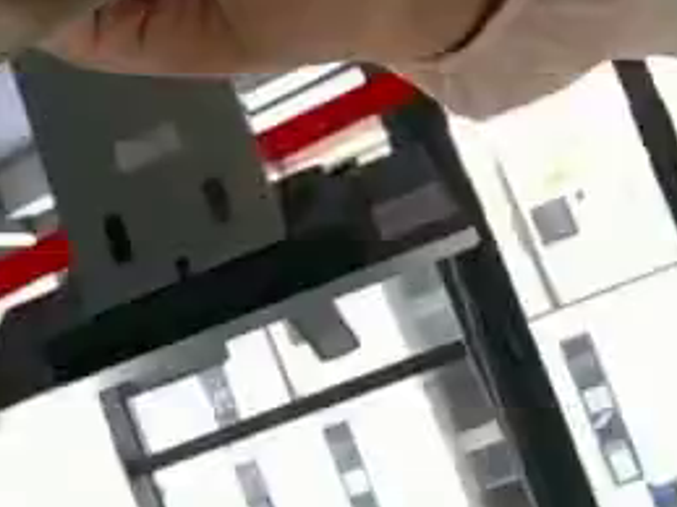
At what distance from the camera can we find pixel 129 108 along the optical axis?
42.34 inches

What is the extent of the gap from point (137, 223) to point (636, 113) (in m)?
2.61

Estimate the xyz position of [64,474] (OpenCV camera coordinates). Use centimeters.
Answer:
(-84.5, 67.8, 338.4)

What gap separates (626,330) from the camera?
11.127 feet

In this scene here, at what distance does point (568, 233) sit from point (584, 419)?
55.6cm

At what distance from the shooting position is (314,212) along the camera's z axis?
1068 mm

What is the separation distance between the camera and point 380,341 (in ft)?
11.76

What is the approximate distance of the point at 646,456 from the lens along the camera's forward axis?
3343 millimetres

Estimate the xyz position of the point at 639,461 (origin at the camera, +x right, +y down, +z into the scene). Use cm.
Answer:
(87.4, 61.4, 334.8)

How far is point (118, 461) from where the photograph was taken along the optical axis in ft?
12.03

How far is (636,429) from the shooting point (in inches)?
132.23

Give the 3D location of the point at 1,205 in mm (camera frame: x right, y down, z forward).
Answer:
(-1114, -157, 3674)

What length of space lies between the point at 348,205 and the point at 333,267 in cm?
10.9

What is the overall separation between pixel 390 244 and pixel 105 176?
27.8 centimetres

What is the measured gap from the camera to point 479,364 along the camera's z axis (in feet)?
11.43

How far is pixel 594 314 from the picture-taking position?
3420 mm
